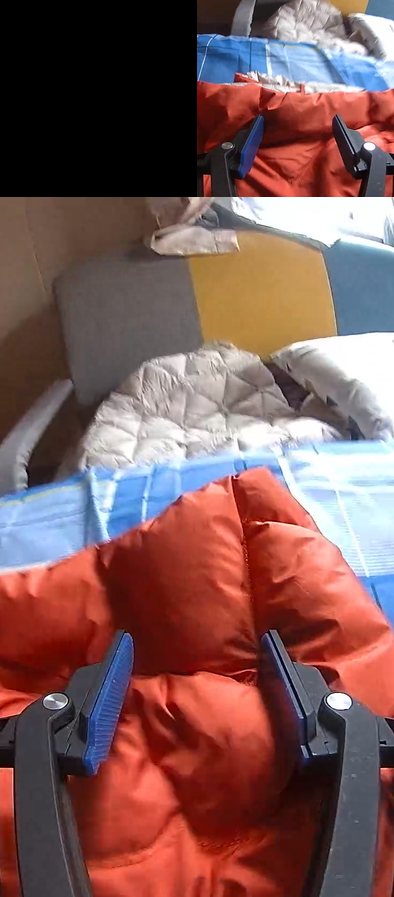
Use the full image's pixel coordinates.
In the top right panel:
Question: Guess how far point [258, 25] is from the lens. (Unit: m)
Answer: approximately 0.620 m

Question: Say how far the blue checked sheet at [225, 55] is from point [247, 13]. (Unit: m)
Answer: approximately 0.285 m

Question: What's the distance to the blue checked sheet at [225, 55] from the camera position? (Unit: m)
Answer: approximately 0.261 m

